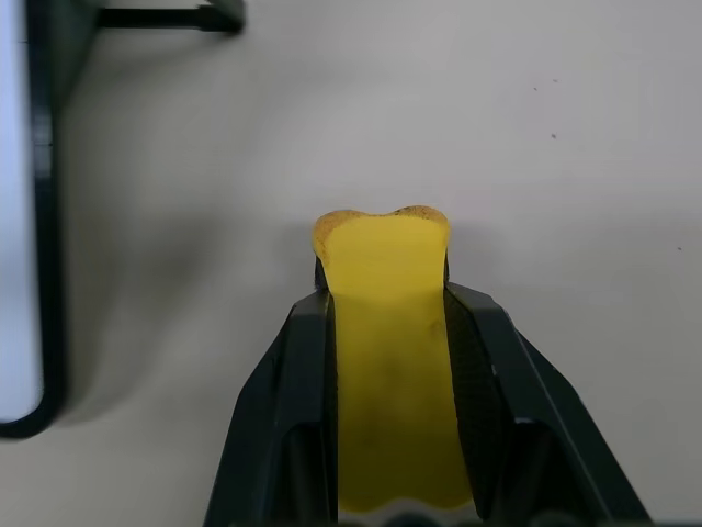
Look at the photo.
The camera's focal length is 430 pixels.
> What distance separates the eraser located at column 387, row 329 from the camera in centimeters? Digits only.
9.1
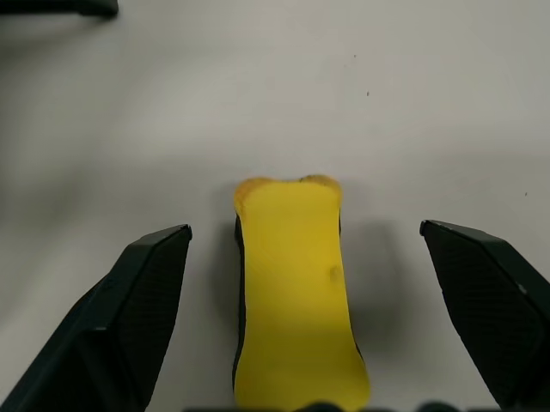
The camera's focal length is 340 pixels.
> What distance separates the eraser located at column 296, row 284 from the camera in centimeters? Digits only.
9.8
